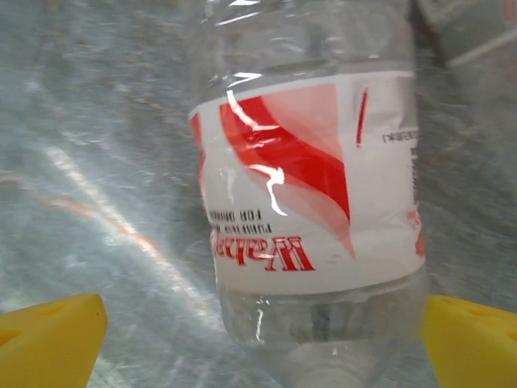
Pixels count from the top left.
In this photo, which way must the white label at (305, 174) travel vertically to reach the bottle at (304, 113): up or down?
up
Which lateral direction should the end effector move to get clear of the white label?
left
